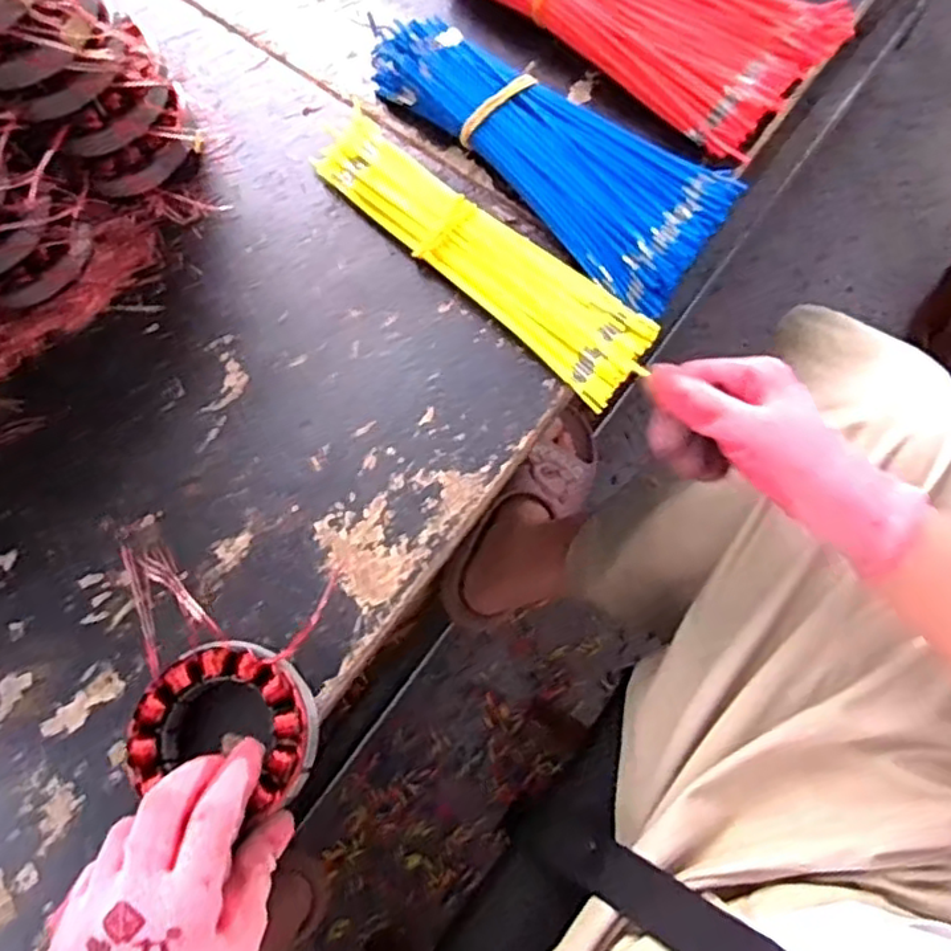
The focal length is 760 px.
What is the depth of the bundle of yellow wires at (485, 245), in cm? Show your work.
Edge pixels: (349, 121), (643, 372)
Physical size ≈ 23.7 cm
Apparent size = √((643 − 349)² + (372 − 121)²) = 387 px
Depth = focal length × physical size ÷ apparent size = 760 × 23.7 ÷ 387 = 46.5 cm
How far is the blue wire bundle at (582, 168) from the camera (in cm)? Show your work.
Edge pixels: (376, 30), (702, 248)
Physical size ≈ 24.4 cm
Apparent size = √((702 − 376)² + (248 − 30)²) = 392 px
Depth = focal length × physical size ÷ apparent size = 760 × 24.4 ÷ 392 = 47.3 cm
